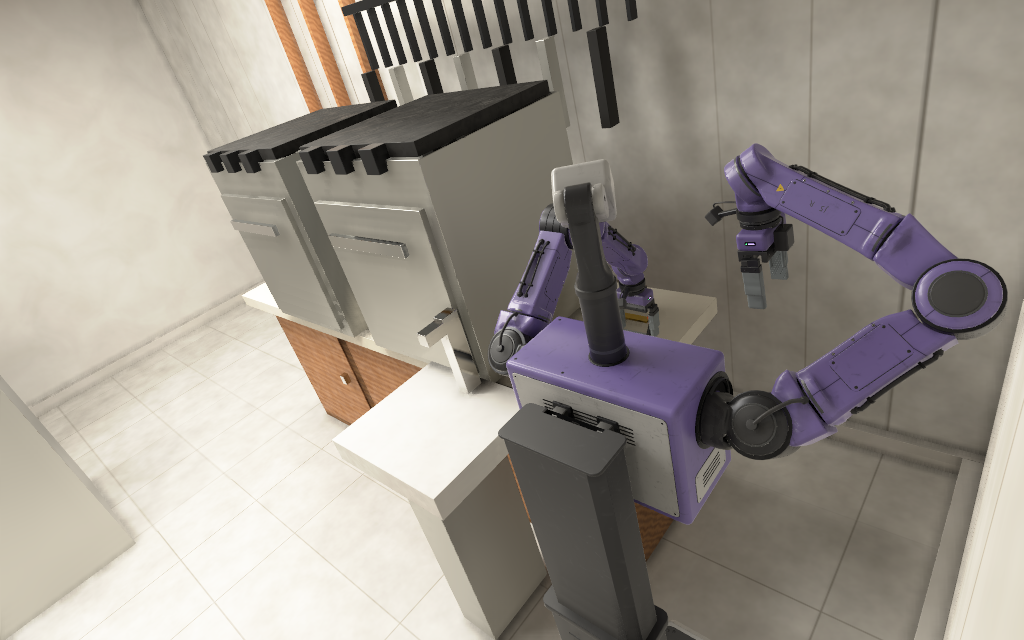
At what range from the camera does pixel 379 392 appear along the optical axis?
2.643 metres

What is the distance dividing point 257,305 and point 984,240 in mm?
2967

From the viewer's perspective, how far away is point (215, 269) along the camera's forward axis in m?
5.132

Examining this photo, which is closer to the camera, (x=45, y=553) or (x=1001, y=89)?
(x=1001, y=89)

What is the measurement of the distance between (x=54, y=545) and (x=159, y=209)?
3.004m

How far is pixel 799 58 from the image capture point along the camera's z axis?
5.722ft

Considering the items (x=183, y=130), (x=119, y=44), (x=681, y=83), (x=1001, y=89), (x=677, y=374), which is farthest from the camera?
(x=183, y=130)

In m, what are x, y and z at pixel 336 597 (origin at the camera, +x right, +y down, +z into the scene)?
(-0.703, 1.112, 2.286)

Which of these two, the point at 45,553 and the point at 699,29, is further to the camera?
the point at 45,553

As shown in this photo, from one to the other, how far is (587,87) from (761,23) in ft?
2.268

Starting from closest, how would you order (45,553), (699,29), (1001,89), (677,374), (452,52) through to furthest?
(677,374) → (1001,89) → (699,29) → (452,52) → (45,553)

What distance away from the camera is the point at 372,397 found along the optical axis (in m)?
2.736

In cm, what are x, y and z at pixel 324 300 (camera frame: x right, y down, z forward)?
(-72.8, -7.6, 221.5)

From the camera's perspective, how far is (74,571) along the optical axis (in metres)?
2.668

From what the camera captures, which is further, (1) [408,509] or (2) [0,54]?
(2) [0,54]

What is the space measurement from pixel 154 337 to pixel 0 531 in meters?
2.683

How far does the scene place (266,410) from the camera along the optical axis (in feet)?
11.852

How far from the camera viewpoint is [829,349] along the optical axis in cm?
219.2

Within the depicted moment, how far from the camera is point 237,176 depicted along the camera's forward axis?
2.174 metres

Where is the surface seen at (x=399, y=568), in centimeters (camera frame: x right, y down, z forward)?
(-46.0, 101.6, 233.1)

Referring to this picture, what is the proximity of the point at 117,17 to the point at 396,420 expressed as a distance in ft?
14.781

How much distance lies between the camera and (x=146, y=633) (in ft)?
7.747

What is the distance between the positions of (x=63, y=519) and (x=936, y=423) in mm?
3665
